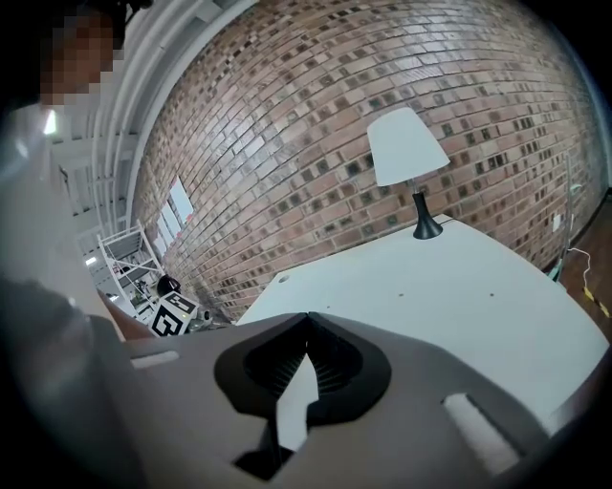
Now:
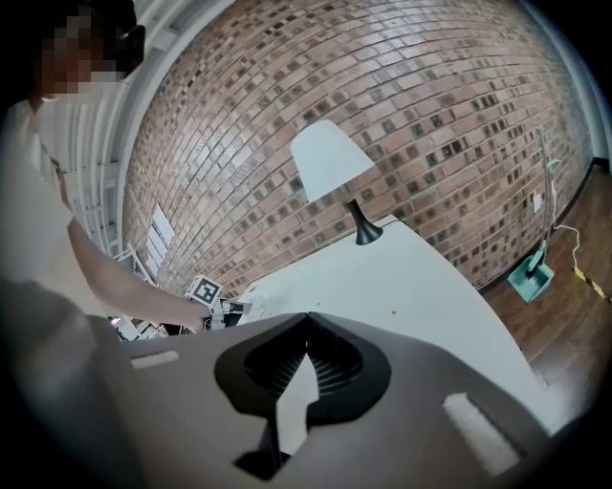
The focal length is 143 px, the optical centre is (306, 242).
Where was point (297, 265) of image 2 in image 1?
[340, 257]
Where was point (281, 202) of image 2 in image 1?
[333, 186]
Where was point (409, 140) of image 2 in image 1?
[463, 147]
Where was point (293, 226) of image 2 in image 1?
[341, 214]
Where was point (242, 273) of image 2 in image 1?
[268, 261]
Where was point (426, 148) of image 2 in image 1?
[476, 157]
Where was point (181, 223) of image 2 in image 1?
[203, 199]
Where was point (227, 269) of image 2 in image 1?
[250, 256]
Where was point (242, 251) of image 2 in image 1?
[274, 236]
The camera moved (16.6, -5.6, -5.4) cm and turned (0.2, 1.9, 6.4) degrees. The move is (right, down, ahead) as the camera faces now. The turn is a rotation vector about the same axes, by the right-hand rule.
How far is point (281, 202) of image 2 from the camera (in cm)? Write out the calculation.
Same point in image 1: (333, 186)
Lens distortion: small
Without the rotation = (333, 186) rotated by (-0.2, -1.9, -6.4) degrees = (322, 184)
Shift in x = 322 − 281 = 41 px
Pixels from centre = 322 − 306 = 16 px
Depth = (focal length × move right − pixels from centre × move ahead) / shift = (143 × 16.6 − 16 × (-5.4)) / 41 = (2373.8 − (-86.4)) / 41 = 2460.2 / 41 = 60.0 cm
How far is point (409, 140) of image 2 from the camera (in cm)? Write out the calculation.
Same point in image 1: (463, 147)
Lens distortion: too large to triangulate
Estimated depth ≈ 38.4 cm
